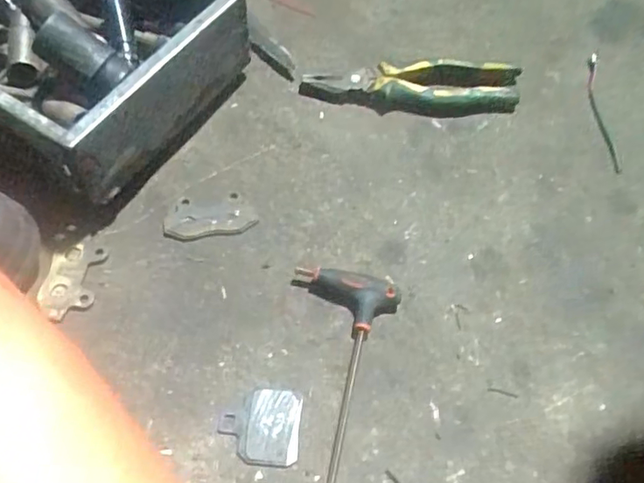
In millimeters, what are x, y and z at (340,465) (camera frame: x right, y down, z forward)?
(12, 144, 362)

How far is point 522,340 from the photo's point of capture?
41.6 cm

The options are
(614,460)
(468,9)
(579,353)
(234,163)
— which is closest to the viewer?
(614,460)

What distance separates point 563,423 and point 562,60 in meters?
0.342

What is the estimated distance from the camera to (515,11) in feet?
1.850

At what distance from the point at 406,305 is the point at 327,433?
11.0cm

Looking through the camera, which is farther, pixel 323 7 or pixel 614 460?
pixel 323 7

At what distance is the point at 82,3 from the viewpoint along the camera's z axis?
517mm

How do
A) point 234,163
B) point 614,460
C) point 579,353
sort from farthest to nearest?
1. point 234,163
2. point 579,353
3. point 614,460

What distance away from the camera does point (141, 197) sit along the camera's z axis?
18.34 inches

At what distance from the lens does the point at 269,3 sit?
555mm

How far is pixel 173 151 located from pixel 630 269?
380 mm

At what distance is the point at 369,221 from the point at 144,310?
186mm

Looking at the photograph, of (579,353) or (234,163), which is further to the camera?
(234,163)

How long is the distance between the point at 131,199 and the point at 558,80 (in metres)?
0.402

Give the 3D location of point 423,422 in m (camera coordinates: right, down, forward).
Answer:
(0.069, 0.122, 0.381)

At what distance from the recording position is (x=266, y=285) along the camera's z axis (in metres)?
0.426

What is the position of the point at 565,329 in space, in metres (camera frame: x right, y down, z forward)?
(0.182, 0.066, 0.422)

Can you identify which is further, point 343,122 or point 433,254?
point 343,122

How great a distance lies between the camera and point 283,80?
51.6 cm

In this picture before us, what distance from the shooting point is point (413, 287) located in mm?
430

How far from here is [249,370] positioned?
0.393 metres

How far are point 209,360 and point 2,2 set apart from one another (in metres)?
0.388
